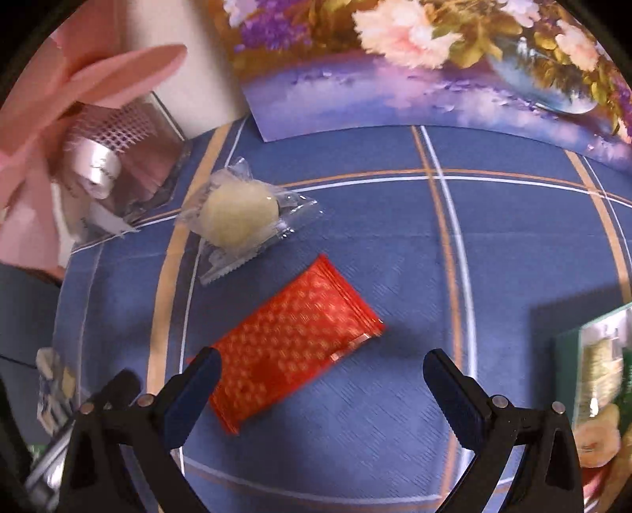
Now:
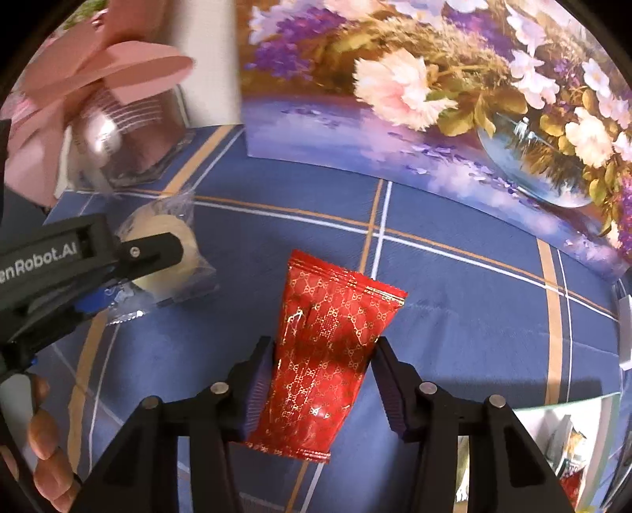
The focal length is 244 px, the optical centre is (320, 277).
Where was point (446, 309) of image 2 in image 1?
[524, 232]
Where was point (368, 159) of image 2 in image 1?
[395, 108]
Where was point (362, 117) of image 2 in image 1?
[377, 67]
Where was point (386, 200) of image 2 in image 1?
[428, 143]
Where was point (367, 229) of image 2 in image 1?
[426, 174]
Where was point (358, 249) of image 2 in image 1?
[427, 195]
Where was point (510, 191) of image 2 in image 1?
[531, 109]
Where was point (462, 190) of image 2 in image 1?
[490, 118]
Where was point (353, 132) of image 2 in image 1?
[372, 85]
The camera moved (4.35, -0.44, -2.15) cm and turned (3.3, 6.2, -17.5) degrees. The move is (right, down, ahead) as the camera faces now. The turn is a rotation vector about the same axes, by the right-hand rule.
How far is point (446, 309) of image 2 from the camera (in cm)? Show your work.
Match in image 1: (524, 232)
Lens distortion: too large to triangulate
Estimated depth ≈ 16.7 cm
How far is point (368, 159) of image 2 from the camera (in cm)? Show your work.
Match in image 1: (395, 108)
Lens distortion: too large to triangulate
Estimated depth ≈ 21.2 cm
